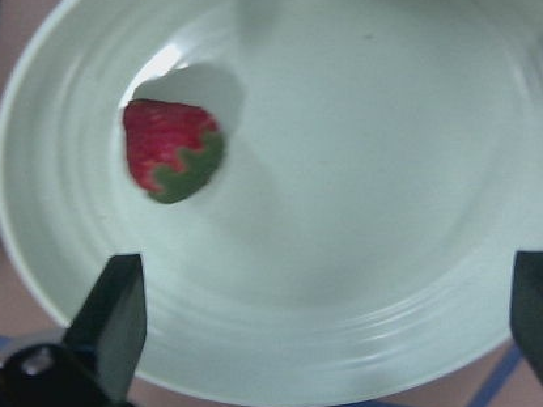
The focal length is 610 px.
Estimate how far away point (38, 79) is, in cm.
17.5
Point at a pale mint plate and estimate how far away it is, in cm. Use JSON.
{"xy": [410, 89], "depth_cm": 19.5}
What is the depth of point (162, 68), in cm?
18.9
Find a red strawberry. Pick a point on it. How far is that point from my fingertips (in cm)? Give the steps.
Where the fingertips would meet: pixel (327, 265), depth ≈ 15.9 cm
Red strawberry: pixel (174, 139), depth ≈ 18.0 cm
Forward = object depth − fingertip depth = 18.0 − 15.9 = 2.1 cm
Right of the fingertips ≈ -4.3 cm
Down from the fingertips ≈ -3.2 cm
Straight-line distance = √(forward² + right² + down²) = √(2.1² + (-4.3)² + (-3.2)²) = 5.8 cm
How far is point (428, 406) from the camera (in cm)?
28.9
